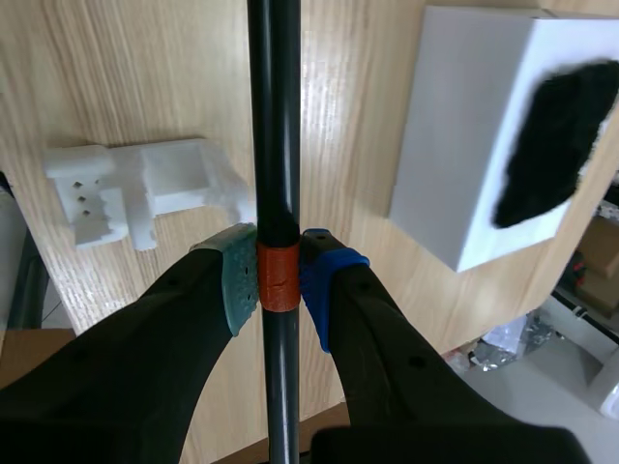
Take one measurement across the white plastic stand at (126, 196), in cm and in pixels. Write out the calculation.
True size ≈ 9.1 cm
Edges: (60, 201), (248, 189)
Size in the image = √((248 − 60)² + (201 − 189)²) = 188 px
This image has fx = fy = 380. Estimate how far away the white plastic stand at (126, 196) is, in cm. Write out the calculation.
Depth = focal length × true size / size in the image = 380 × 9.1 / 188 = 18.4 cm
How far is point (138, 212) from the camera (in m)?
0.168
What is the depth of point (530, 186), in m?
0.226
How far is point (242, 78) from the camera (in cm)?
20.1
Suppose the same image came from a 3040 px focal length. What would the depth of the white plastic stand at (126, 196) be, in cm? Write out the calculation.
Depth = focal length × true size / size in the image = 3040 × 9.1 / 188 = 147.1 cm
